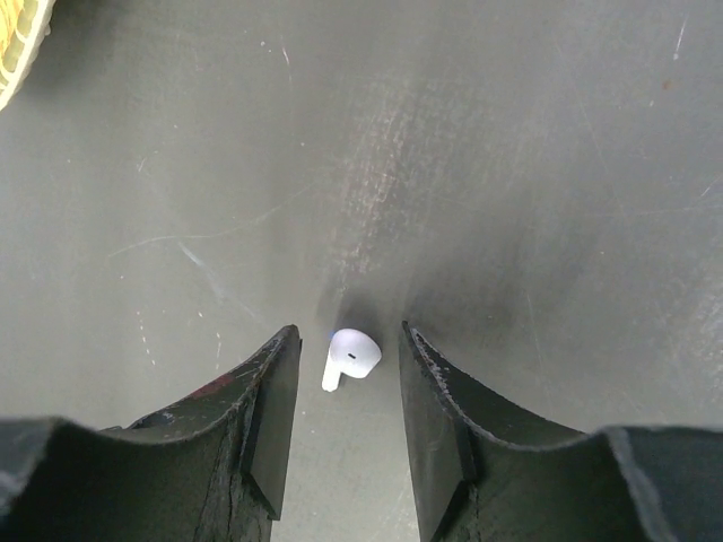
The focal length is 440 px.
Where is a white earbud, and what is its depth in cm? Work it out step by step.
Location: (355, 355)
Edges: (328, 357), (373, 367)
Apparent size = √((373 − 328)² + (367 − 357)²) = 46 px
True size ≈ 1.6 cm
Distance = focal length × true size ÷ apparent size = 440 × 1.6 ÷ 46 = 15.3 cm
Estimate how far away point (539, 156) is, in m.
0.12
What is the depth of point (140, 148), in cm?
18.3
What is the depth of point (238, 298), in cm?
18.1
